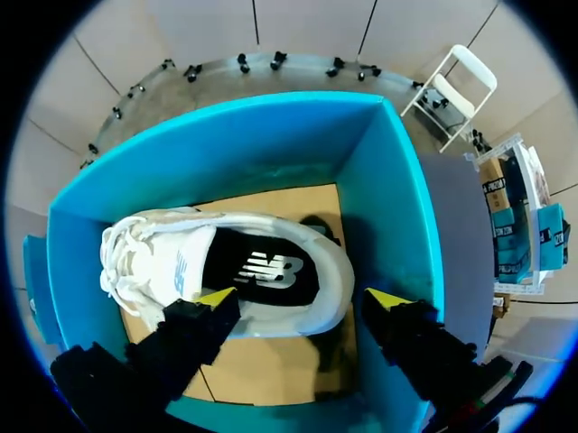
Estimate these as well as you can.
What distance separates pixel (423,216) from the camera in millimetres?
78 millimeters.
What distance separates the black insole near (263,271) from the camera in millimetres?
157 millimeters.
What distance separates pixel (374,72) from the camera in millimetres?
1224 millimeters.
What distance separates pixel (306,72) from the camera in millimetres?
1213 millimeters.
What distance separates pixel (247,219) from the camera in millimetres?
117 millimeters.
What distance separates pixel (171,294) from the camera in millimetres?
93 millimeters.
When you look at this photo, can you tell me which of the two, pixel (314,61) or pixel (415,274), is positioned farther away from the camera that took it?
Pixel (314,61).
Judging from the image, how far is pixel (247,219) from the black insole near (263,271) in millimetres?
60 millimeters.
